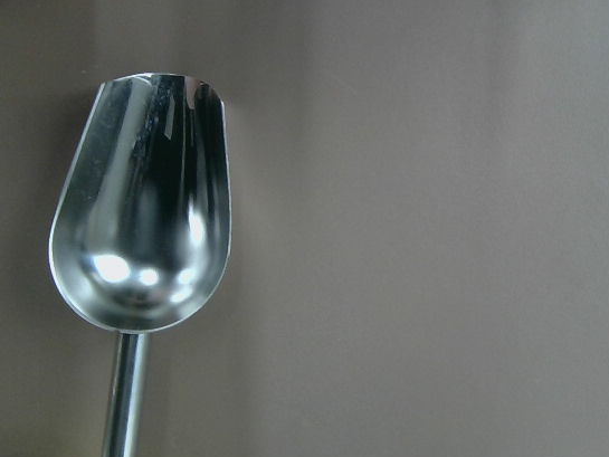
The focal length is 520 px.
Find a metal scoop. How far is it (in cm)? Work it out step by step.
Location: (140, 237)
Endpoints: (51, 268), (224, 268)
Span in the image = 224 - 51 = 173 px
Real span ≈ 8.9 cm
Depth = focal length · real span / span in the image = 520 · 8.9 / 173 = 26.8 cm
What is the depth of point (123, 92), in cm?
28.6
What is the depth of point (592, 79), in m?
0.320
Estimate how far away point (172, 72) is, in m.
0.306
